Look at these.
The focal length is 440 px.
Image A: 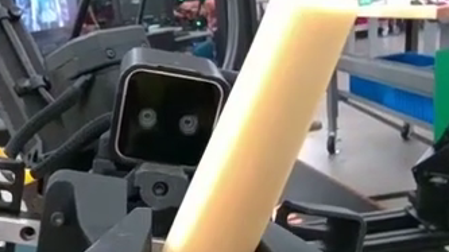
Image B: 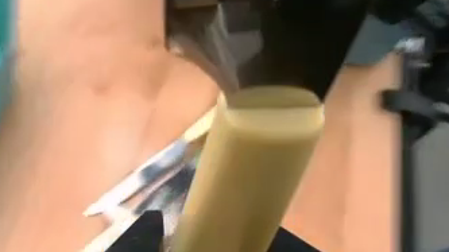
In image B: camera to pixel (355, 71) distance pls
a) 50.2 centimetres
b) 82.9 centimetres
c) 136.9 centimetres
a) 50.2 centimetres
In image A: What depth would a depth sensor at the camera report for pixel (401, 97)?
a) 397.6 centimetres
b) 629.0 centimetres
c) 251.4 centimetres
c) 251.4 centimetres
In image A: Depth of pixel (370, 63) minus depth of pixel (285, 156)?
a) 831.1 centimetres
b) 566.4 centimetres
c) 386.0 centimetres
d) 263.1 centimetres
d) 263.1 centimetres
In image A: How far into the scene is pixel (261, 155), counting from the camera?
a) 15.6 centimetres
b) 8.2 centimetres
b) 8.2 centimetres
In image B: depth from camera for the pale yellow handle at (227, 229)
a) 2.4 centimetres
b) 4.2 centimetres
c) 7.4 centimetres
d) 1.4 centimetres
c) 7.4 centimetres
